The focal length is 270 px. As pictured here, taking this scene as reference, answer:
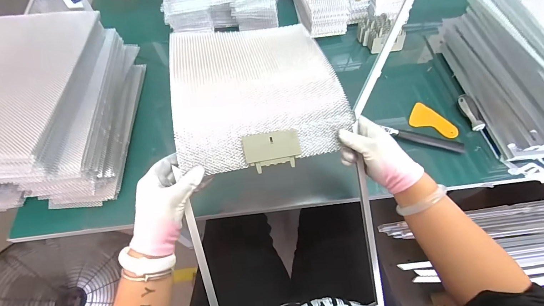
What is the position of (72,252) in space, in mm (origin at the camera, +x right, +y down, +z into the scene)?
(-635, 316, 867)

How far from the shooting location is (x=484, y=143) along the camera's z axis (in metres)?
0.582

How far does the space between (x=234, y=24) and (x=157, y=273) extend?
2.086 feet

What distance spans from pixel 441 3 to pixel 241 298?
136.9 centimetres

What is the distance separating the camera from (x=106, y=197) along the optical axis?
0.500m

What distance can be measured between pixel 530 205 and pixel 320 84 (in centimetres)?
66.4

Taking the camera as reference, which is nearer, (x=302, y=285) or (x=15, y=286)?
(x=302, y=285)

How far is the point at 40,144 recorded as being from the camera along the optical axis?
400mm

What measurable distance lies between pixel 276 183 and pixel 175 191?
0.419 m

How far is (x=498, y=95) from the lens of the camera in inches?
21.76

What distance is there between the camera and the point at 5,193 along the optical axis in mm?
479

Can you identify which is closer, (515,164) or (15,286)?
(515,164)

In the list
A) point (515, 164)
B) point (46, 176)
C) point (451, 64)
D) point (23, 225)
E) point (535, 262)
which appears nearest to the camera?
point (46, 176)

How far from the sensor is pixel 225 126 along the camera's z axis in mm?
412

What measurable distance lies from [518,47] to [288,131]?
0.448 metres

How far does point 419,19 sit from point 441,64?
0.736 m

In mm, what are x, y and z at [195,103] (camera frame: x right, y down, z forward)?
(-121, -78, 432)

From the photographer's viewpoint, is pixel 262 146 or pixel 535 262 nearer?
pixel 262 146

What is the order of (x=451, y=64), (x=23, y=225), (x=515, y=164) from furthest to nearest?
(x=451, y=64)
(x=515, y=164)
(x=23, y=225)

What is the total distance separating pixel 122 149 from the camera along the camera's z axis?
544mm

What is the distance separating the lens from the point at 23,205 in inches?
20.09

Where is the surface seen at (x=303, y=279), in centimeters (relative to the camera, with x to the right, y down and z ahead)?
(7.8, 31.0, 66.7)

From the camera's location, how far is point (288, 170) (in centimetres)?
75.6
